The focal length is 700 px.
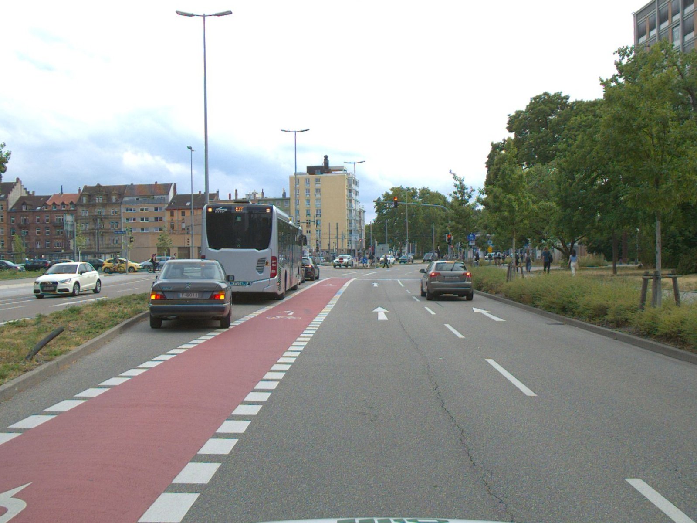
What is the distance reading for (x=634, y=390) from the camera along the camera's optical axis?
325 inches

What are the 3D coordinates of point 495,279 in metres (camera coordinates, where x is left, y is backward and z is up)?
(-6.40, -30.58, -0.76)

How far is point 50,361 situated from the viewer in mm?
9414

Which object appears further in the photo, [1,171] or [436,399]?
[1,171]

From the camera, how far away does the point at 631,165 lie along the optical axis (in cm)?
1429

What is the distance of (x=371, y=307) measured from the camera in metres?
22.4

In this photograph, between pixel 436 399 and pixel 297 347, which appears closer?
pixel 436 399

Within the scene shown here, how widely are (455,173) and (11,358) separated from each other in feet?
117

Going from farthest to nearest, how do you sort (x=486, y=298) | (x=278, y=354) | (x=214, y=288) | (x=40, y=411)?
(x=486, y=298)
(x=214, y=288)
(x=278, y=354)
(x=40, y=411)

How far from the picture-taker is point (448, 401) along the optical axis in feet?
24.9

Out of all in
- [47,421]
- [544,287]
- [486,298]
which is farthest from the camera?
[486,298]

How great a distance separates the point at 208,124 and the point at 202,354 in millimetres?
23664

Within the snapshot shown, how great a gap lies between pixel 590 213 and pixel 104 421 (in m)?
36.1

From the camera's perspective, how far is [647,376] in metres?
9.23

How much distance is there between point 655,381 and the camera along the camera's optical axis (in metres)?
8.82

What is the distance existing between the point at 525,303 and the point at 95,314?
13083 mm

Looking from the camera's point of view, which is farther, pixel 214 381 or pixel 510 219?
pixel 510 219

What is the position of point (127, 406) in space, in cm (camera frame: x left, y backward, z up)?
(226, -724, -142)

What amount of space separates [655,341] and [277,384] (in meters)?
7.08

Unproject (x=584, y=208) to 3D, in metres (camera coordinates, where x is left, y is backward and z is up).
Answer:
(-13.46, -39.93, 2.85)

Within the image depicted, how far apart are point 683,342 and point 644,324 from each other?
165 cm

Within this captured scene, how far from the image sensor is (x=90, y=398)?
7.70 metres

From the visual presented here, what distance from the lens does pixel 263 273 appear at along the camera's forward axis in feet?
75.5
